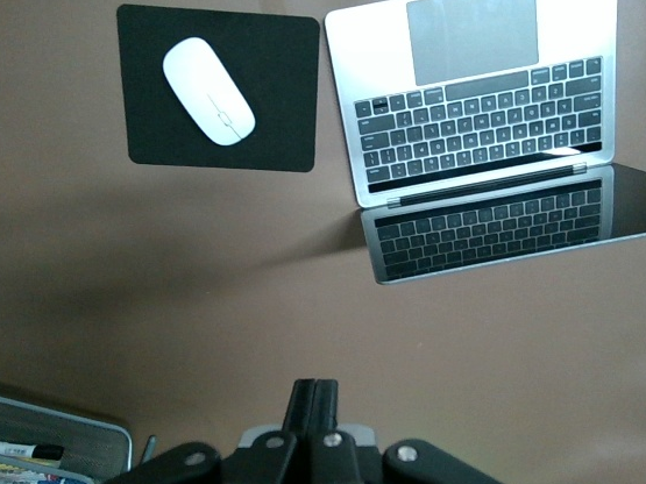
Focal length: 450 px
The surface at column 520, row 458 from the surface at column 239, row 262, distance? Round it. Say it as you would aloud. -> fifty centimetres
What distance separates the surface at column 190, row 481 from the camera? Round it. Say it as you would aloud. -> ten centimetres
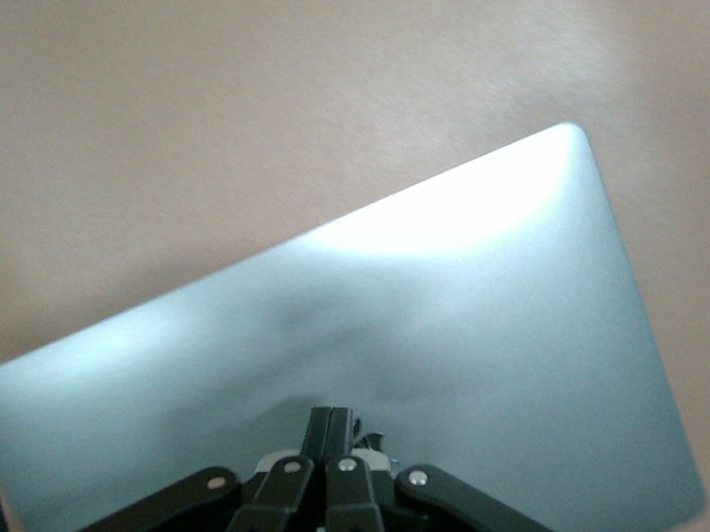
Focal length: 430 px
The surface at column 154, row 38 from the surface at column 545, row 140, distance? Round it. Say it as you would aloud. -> eighteen centimetres
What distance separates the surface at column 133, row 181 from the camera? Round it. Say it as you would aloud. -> nineteen centimetres
